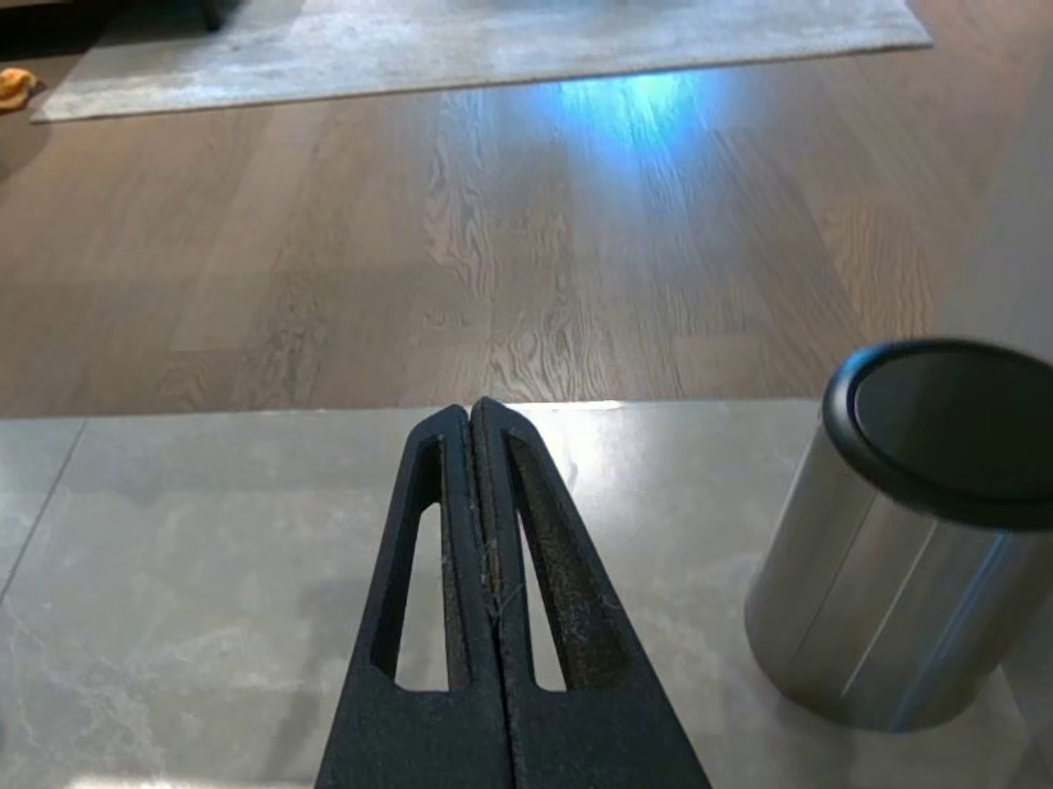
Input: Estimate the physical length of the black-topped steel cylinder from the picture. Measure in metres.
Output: 0.357
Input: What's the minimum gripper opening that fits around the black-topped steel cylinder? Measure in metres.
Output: 0.225
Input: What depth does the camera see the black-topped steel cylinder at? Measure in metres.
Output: 0.600
